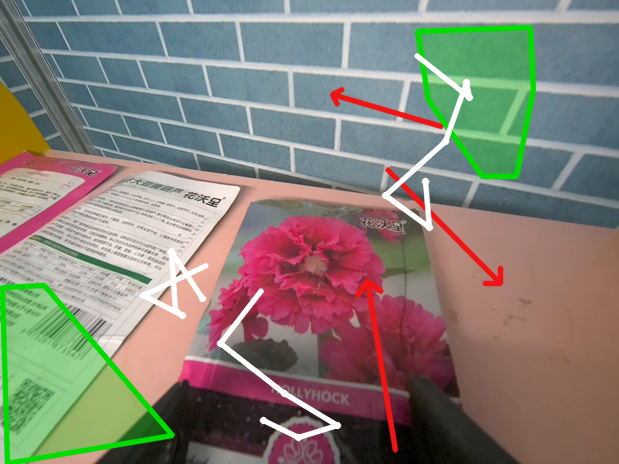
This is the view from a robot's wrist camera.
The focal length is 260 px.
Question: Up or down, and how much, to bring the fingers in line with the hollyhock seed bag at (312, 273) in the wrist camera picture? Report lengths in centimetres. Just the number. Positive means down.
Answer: -1.4

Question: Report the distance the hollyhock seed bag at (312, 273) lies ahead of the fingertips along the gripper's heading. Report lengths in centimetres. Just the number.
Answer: 5.0

